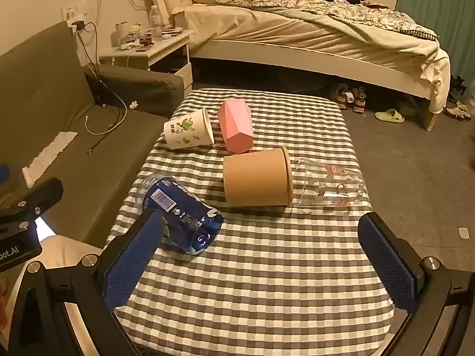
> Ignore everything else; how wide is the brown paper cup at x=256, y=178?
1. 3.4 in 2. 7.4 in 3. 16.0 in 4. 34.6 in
1
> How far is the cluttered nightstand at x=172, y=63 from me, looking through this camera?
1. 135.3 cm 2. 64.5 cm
1
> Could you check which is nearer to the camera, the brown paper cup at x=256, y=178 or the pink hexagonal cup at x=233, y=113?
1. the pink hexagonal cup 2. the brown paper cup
2
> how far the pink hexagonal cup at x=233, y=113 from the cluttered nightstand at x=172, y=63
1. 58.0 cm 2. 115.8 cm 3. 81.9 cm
2
